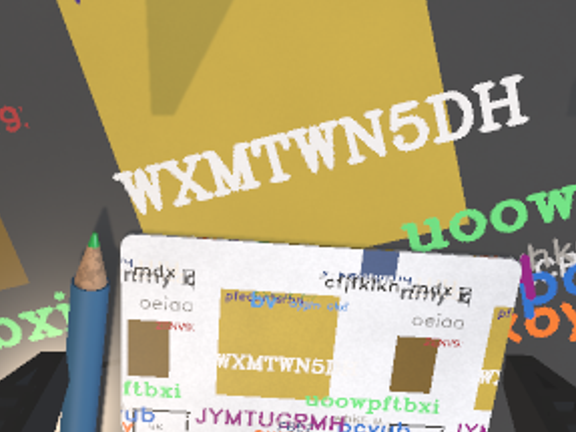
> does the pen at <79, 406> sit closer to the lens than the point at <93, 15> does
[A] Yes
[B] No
B
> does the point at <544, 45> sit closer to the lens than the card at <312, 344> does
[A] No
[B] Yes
B
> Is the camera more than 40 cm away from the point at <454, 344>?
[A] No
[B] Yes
A
